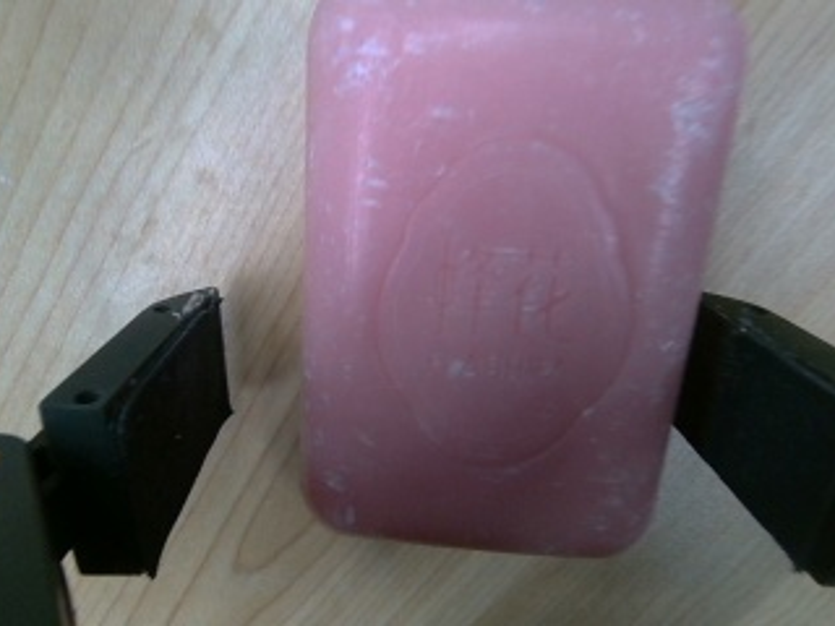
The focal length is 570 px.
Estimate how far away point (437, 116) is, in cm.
6.1
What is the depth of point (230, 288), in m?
0.102
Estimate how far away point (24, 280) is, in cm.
10.4
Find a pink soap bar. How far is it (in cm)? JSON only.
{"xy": [520, 121], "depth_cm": 6.0}
